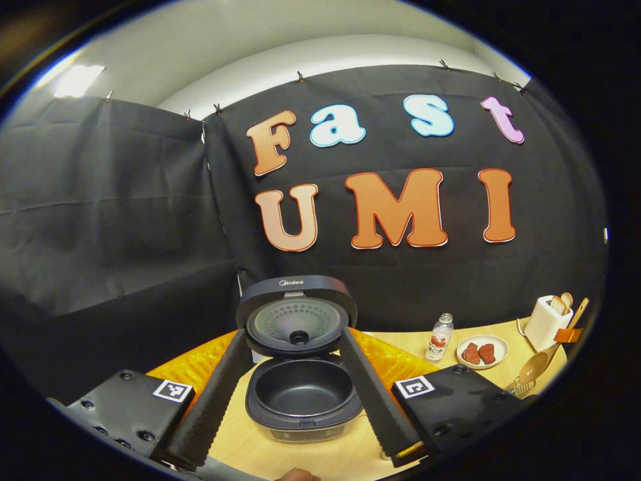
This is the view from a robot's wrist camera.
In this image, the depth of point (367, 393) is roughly 8 cm.
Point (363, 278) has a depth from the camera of 80 cm.
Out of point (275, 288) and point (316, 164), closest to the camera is point (275, 288).
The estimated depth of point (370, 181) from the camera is 73 cm.
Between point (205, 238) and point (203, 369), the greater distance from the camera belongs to point (205, 238).
